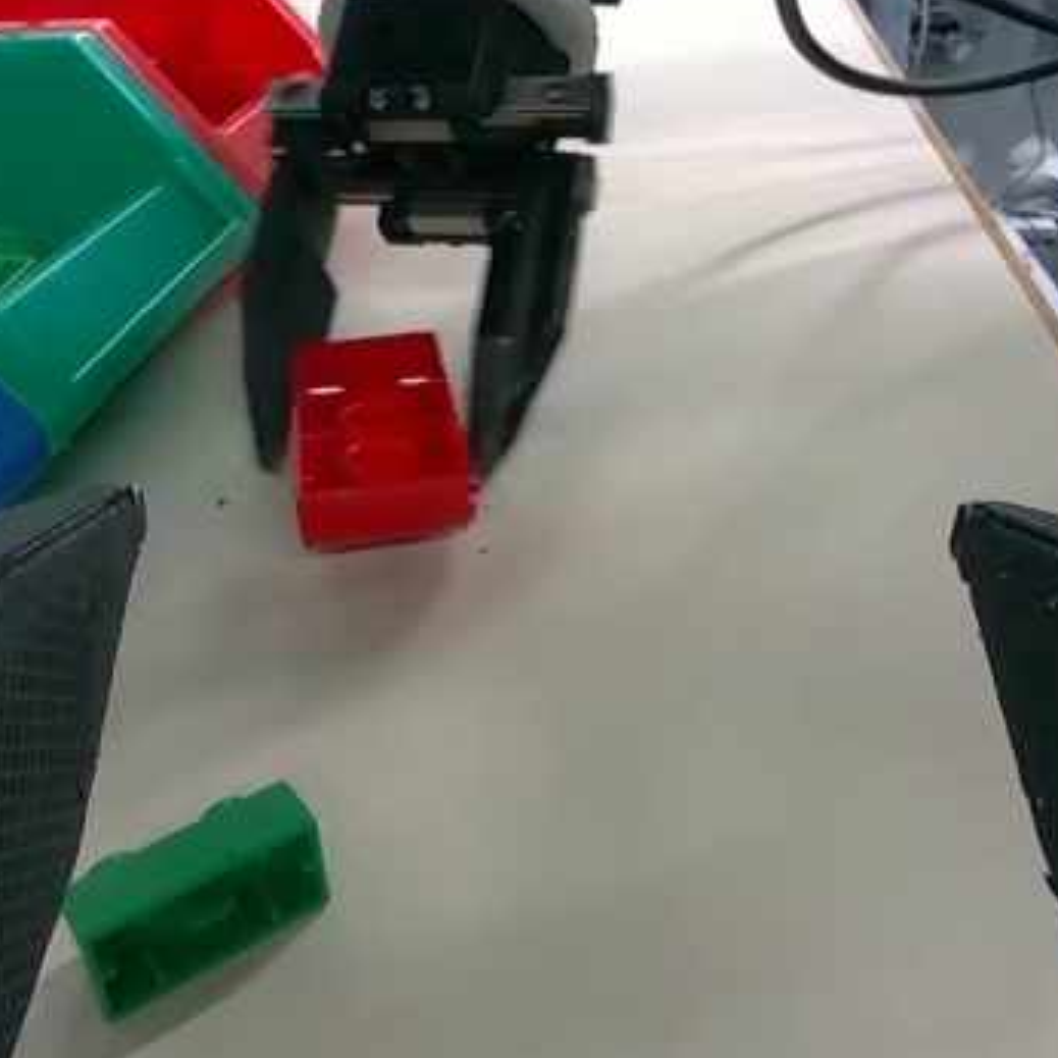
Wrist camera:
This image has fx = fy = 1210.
Starting at the camera, which would the arm touch after the shorter straight move, the small red block seen at [383, 469] or the green block seen at [166, 912]?
(A) the small red block (B) the green block
(B) the green block
Putting the small red block seen at [383, 469] and the green block seen at [166, 912] in a lunchbox without changing their sideways order in the image, on which side does the green block seen at [166, 912] end up: right or left?
(A) right (B) left
(B) left
Applying a synthetic depth-of-field filter focused right near the lens, which would lose less detail, the green block seen at [166, 912] or the small red block seen at [383, 469]?
(A) the small red block (B) the green block
(B) the green block
Measuring each object's horizontal distance from the right edge of the image, which is farther, the small red block seen at [383, 469] or the green block seen at [166, 912]?
(A) the small red block (B) the green block
(B) the green block
